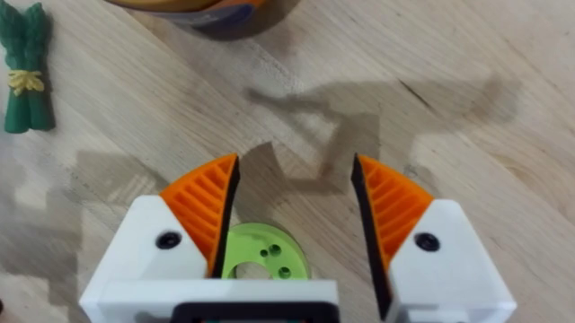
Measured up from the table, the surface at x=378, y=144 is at 0.0 cm.
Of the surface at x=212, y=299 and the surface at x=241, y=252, the surface at x=241, y=252 is lower.
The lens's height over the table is 25.6 cm.
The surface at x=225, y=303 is 17.9 cm above the table.
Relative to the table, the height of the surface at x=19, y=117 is 1.6 cm.
